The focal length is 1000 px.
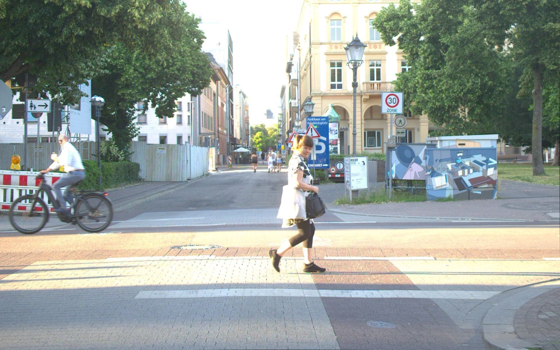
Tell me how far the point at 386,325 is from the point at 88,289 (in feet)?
12.3

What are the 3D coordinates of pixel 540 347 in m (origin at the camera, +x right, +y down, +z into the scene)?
(2.00, 1.34, 7.64)

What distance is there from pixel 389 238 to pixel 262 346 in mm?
8605

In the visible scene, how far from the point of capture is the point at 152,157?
53850mm

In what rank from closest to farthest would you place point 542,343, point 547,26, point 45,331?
point 542,343 → point 45,331 → point 547,26

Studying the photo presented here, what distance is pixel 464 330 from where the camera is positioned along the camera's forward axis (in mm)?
8800

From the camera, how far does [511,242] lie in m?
15.7

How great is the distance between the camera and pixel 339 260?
13588mm

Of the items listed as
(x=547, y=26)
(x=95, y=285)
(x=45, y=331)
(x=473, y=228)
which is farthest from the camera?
(x=547, y=26)

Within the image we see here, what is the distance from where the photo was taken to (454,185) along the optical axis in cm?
2676

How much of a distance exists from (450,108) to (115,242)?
1800 inches

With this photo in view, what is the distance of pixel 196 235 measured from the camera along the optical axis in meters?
17.0

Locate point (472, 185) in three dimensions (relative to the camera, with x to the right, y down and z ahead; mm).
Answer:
(5183, 376, 26732)

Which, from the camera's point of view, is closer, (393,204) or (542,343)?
(542,343)

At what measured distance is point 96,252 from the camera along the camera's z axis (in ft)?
48.3

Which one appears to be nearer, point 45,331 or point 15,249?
point 45,331

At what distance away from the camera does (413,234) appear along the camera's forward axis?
16.7m

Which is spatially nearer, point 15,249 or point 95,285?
point 95,285

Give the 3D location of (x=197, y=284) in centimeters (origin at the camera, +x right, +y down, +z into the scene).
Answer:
(-92, 128, 1139)

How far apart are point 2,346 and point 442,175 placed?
1990cm

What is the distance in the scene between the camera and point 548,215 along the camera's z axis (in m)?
21.7

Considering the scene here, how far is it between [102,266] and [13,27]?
16145 millimetres

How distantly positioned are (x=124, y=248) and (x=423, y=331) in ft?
24.1
